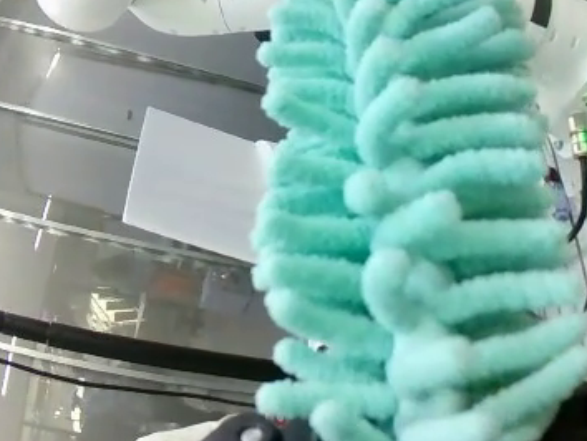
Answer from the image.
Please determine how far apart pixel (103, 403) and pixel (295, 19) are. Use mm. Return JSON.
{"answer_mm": 2559}
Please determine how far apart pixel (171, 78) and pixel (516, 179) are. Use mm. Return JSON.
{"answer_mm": 3429}
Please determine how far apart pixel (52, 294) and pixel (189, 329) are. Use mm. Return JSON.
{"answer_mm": 639}
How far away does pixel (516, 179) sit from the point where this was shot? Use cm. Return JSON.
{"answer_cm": 9.2}
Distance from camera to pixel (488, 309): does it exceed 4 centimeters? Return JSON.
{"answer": true}
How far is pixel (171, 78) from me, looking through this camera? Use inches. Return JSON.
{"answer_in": 131.7}
